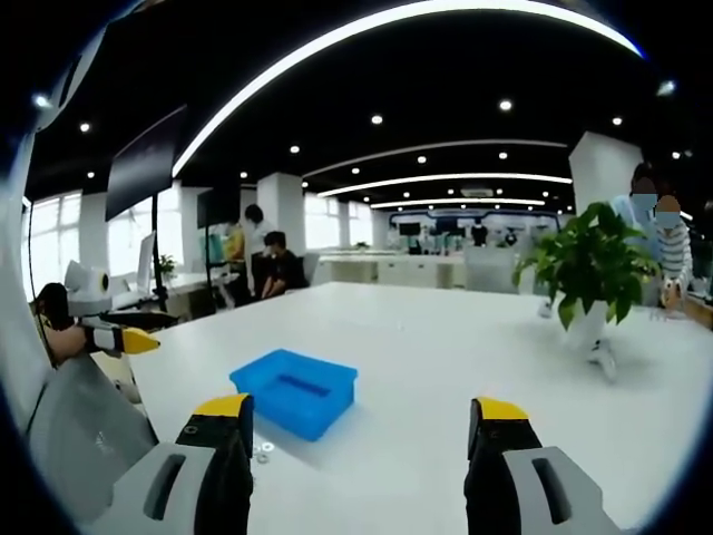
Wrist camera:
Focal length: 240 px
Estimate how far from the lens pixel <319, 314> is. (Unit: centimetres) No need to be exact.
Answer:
79
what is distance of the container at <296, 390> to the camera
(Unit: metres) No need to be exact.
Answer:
0.36
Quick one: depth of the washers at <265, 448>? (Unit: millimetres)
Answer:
226
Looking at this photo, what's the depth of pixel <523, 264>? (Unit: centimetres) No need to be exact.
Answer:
53
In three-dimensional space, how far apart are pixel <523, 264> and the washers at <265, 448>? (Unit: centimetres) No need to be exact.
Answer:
69
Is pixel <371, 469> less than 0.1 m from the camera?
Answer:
No
